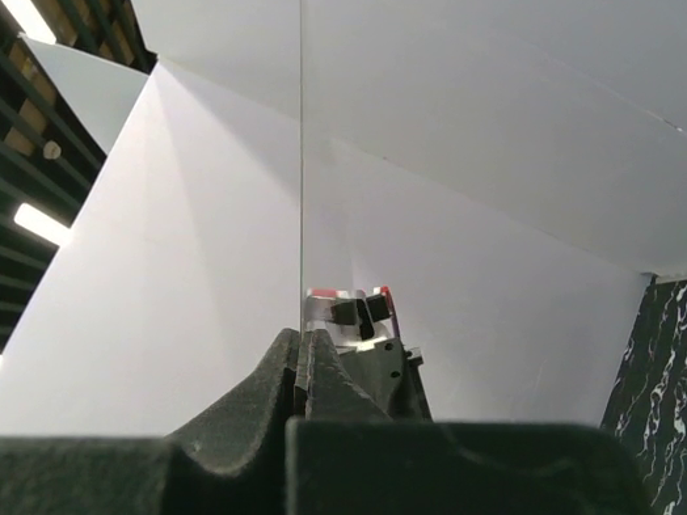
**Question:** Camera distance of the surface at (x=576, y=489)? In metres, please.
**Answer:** 0.031 m

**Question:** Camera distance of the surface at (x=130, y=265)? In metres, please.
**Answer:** 0.926 m

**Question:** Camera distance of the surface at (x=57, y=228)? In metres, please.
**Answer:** 3.564 m

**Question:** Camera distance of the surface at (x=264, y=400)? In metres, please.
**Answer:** 0.096 m

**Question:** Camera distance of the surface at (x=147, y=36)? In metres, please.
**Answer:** 0.934 m

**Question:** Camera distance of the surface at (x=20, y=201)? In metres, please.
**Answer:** 3.054 m

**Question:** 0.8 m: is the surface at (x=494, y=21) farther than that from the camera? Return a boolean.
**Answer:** false

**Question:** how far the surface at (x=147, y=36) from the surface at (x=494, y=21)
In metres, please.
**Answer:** 0.601 m

